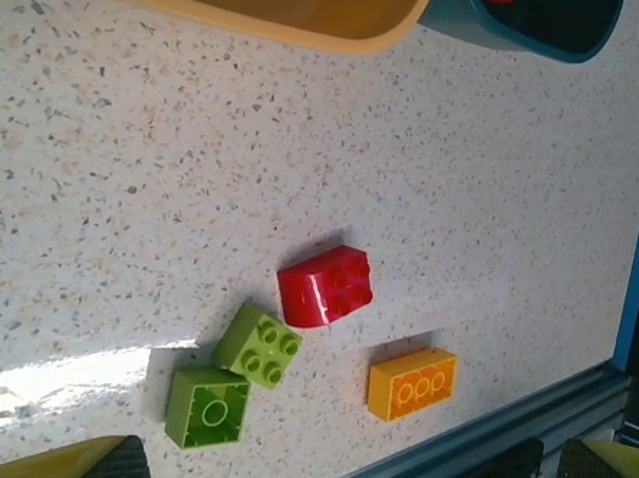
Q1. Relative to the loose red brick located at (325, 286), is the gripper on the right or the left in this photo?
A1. right

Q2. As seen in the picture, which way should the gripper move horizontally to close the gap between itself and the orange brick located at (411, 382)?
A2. right

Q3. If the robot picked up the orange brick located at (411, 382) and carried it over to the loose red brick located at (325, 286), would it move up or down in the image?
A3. up

